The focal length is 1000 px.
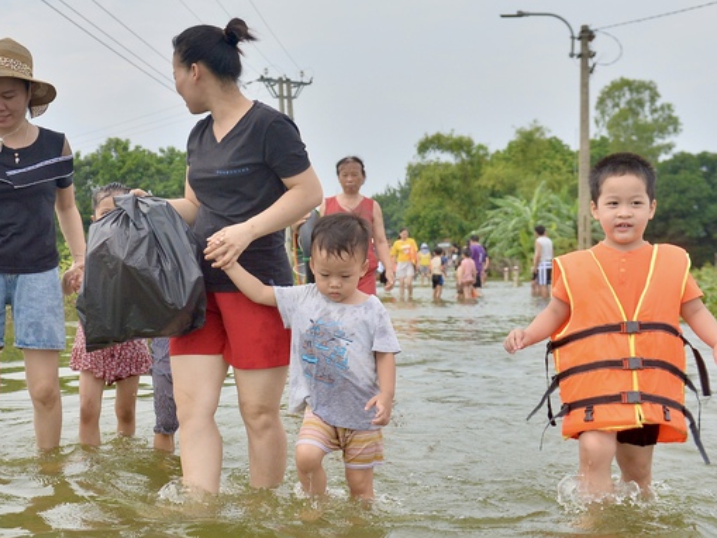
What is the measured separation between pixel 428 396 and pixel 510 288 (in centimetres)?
2775

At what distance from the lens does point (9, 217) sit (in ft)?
15.9

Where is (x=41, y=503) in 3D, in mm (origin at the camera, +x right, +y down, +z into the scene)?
(-1387, 1027, 4326)

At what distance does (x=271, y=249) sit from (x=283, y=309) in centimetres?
27

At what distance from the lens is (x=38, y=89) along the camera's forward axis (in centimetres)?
508

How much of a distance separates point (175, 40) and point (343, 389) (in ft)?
5.45

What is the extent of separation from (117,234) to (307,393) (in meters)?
1.04

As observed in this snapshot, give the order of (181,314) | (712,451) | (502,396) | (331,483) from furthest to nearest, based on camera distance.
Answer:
(502,396) > (712,451) > (331,483) > (181,314)

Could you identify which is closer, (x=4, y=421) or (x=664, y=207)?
(x=4, y=421)

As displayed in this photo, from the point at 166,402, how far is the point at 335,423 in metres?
1.78

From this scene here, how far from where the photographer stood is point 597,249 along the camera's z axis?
4520mm

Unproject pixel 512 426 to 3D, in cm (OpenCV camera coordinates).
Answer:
(106, 108, 690)

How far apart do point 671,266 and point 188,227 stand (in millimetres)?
2102

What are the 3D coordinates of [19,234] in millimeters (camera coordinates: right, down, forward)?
(-1670, -170, 4866)

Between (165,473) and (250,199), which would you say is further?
(165,473)

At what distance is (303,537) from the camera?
12.5ft

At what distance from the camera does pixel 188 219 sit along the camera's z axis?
14.8ft

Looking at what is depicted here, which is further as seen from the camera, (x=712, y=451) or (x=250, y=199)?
(x=712, y=451)

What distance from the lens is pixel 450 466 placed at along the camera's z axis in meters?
5.55

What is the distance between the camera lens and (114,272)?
4.05m

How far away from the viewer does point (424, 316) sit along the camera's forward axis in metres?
19.3

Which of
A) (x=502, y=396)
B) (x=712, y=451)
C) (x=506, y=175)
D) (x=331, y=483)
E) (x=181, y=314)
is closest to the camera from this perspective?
(x=181, y=314)

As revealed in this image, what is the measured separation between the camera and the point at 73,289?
17.1 ft
